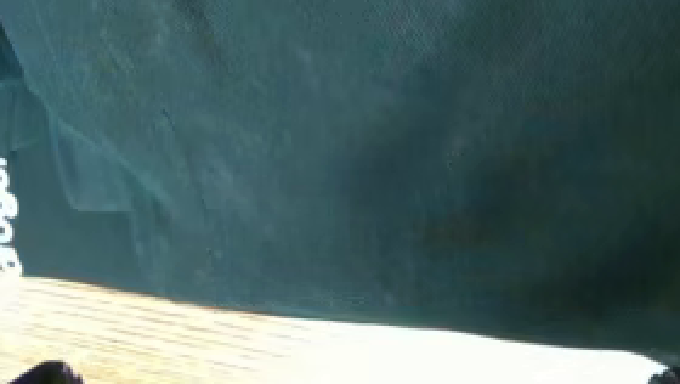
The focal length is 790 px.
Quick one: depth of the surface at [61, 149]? 232 mm
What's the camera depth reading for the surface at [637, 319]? 178 mm
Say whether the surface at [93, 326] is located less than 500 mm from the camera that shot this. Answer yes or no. yes
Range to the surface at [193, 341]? 275 mm
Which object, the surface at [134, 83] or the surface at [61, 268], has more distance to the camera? the surface at [61, 268]
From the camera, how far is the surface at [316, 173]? 184 mm
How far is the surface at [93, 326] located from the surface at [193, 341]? 44 mm
